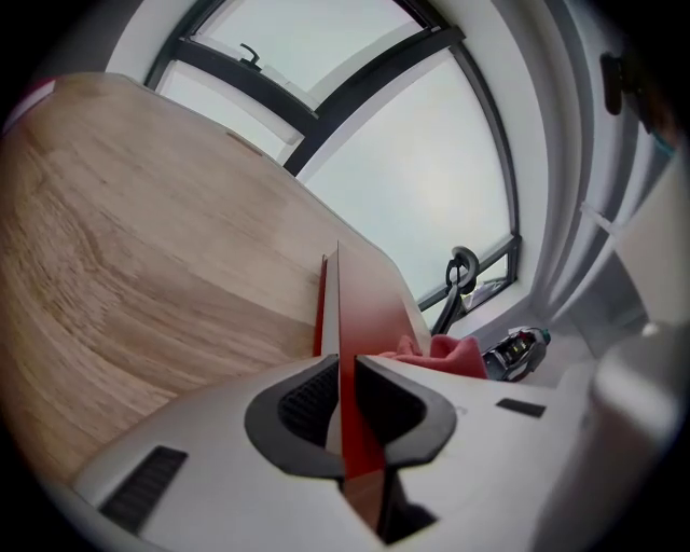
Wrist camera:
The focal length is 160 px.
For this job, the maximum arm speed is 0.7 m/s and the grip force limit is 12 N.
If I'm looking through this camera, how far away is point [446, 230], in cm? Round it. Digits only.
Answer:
108
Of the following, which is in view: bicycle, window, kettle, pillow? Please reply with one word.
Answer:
Window
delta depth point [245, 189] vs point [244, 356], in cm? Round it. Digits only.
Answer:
11
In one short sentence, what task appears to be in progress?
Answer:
The gripper appears to be handling a thin, flat red object beside a wooden surface.
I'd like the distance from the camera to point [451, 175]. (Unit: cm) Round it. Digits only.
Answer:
81
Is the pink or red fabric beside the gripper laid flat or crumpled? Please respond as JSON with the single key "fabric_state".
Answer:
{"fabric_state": "crumpled"}
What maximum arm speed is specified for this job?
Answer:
0.7 m/s
